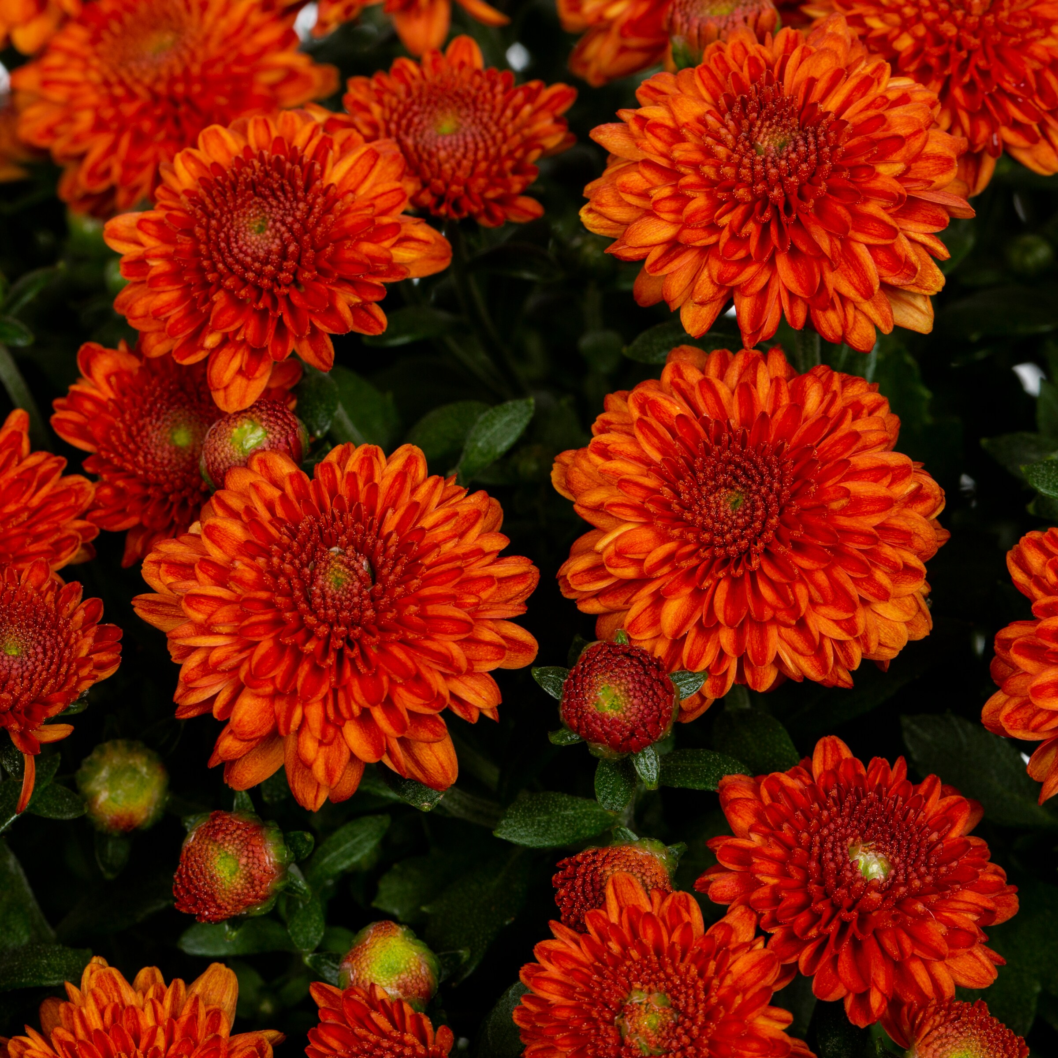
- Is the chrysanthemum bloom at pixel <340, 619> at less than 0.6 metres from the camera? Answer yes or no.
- yes
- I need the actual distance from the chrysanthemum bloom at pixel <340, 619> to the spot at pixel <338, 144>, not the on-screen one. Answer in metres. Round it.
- about 0.07 metres
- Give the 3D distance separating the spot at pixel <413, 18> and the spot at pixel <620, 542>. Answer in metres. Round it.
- about 0.13 metres
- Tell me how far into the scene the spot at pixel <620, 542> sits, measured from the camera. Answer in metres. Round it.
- about 0.25 metres
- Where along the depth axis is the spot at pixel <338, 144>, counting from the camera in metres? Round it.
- about 0.27 metres
